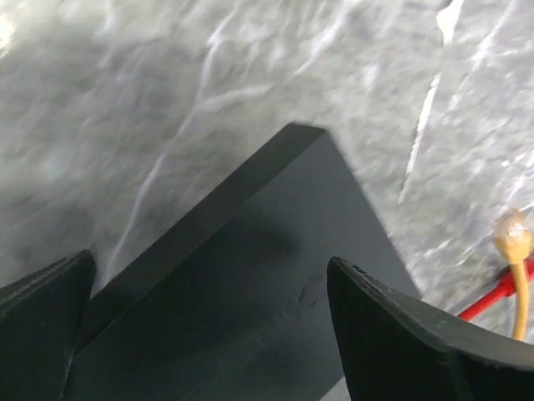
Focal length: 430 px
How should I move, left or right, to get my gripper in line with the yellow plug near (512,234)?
right

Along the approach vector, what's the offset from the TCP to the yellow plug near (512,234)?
6.7 centimetres

